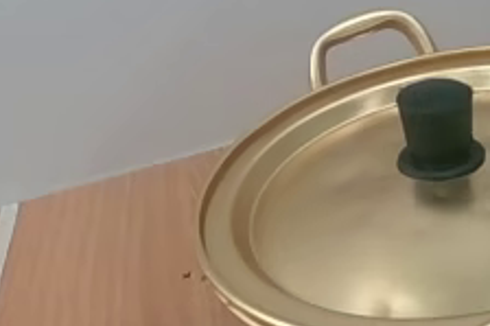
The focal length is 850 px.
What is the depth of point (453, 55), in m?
0.339
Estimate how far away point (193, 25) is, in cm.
45.3
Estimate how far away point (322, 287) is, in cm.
24.8
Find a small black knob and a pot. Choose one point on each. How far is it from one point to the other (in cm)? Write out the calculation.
Small black knob: at (445, 149), depth ~ 26.2 cm
Pot: at (469, 237), depth ~ 24.0 cm
Gap in the image plane ~ 2.6 cm
Depth gap = 26.2 - 24.0 = 2.2 cm
Straight-line distance = sqrt(gap in the image plane**2 + depth gap**2) = sqrt(2.6**2 + 2.2**2) = 3.4 cm
